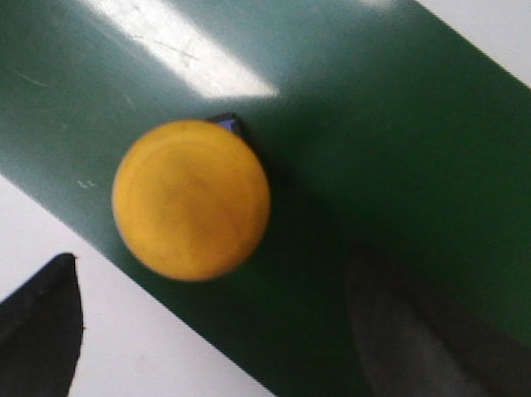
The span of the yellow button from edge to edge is four centimetres.
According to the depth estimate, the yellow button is twelve centimetres from the camera.
